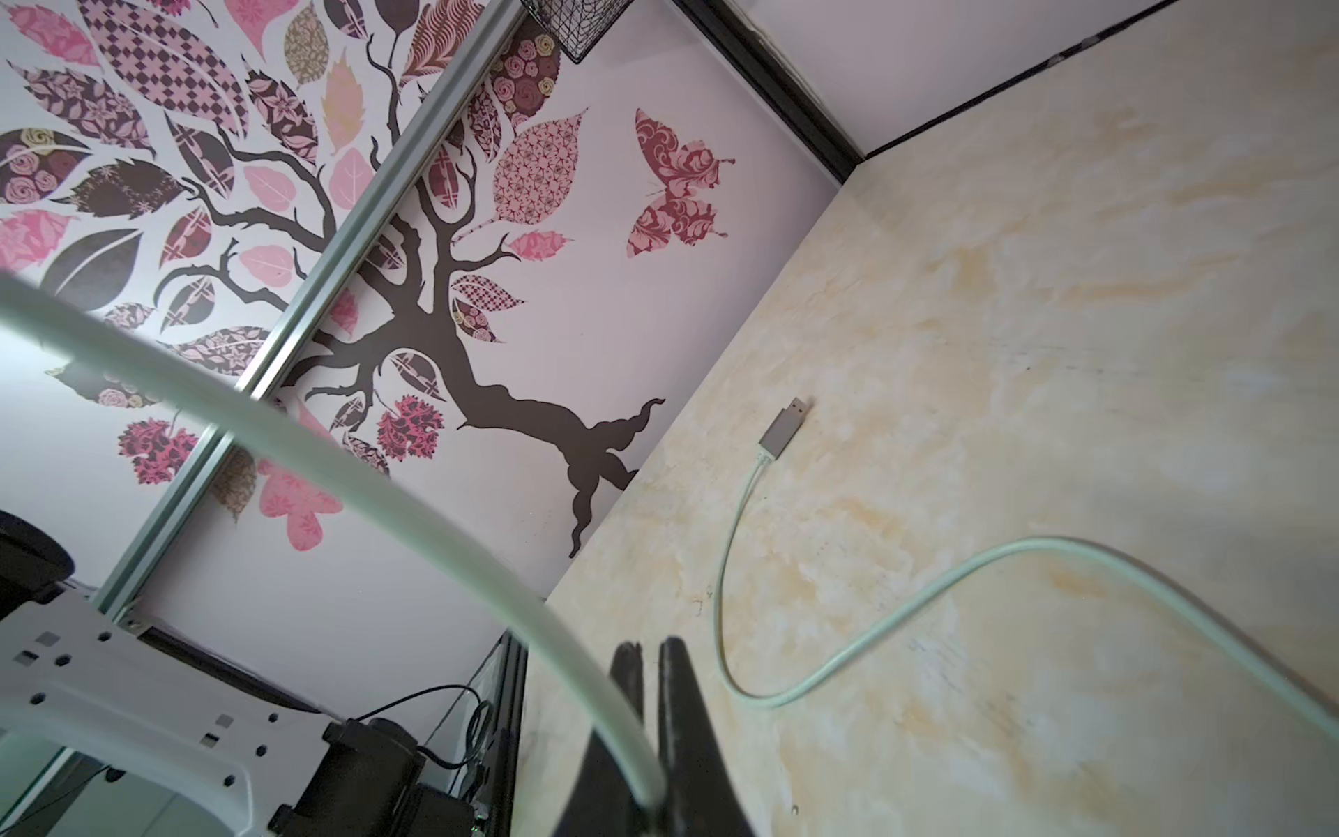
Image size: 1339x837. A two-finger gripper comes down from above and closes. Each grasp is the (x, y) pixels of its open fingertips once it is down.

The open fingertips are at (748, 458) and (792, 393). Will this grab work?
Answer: No

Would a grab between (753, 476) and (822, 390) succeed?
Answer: Yes

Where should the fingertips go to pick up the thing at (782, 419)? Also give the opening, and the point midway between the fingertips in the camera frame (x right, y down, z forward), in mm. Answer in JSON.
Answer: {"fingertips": [[762, 467], [810, 398]], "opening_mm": 63, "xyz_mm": [107, 26, 365]}

